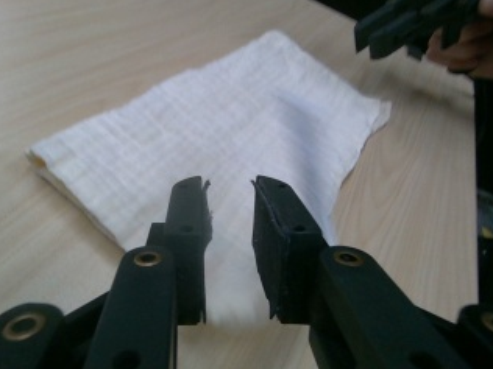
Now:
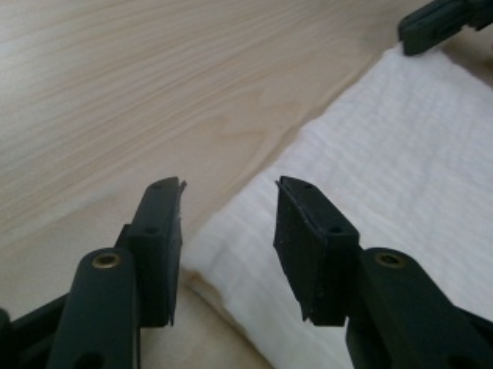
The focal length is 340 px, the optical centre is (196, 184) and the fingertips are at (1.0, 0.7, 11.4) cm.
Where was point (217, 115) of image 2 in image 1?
[100, 99]
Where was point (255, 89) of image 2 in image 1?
[137, 80]
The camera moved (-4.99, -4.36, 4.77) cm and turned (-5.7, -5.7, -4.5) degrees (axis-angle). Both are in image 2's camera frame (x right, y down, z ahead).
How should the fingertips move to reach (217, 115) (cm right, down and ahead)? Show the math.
Same point in image 1: (100, 99)
Lens distortion: small
Without the rotation = (100, 99) rotated by (5.7, 5.7, 4.5) degrees = (142, 58)
Parallax in x = 142 - 217 = -75 px
Pixels from centre = 142 - 196 = -54 px
Depth = (focal length · move right - pixels from centre · move ahead) / parallax = (340 · (-4.99) - (-54) · 4.77) / (-75) = (-1696.6 - (-257.58)) / (-75) = -1439.02 / (-75) = 19.2 cm
Right of the camera = (x - centre x) · depth / focal length = (217 - 196) · 19.2 / 340 = 1.2 cm
Down from the camera = (y - centre y) · depth / focal length = (115 - 184) · 19.2 / 340 = -3.9 cm
From the fingertips = (right, down, depth) - fingertips = (1.2, -3.9, 19.2) - (1.0, 0.7, 11.4) = (0.2, -4.6, 7.8) cm
Would closing now pinch that exact spot? no
